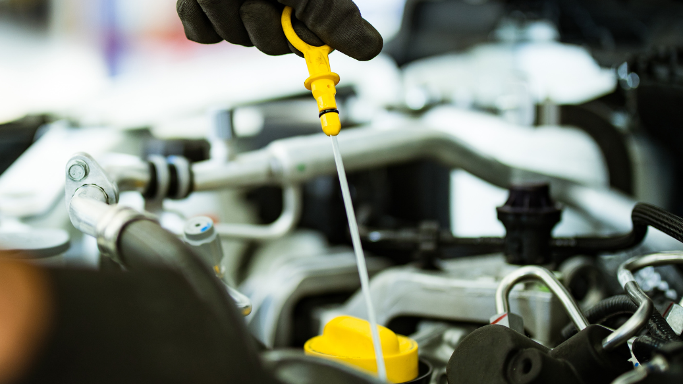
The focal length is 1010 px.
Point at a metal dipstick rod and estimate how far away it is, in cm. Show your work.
Position in the image: (332, 128)
Edges: (290, 7), (385, 380)
Size in the image = sqrt((385 - 290)**2 + (380 - 7)**2) = 385 px
Actual size ~ 23.0 cm
Depth = focal length * actual size / size in the image = 1010 * 23.0 / 385 = 60.3 cm
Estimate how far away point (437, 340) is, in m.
0.71
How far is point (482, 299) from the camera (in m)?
0.69
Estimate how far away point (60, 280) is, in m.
0.43
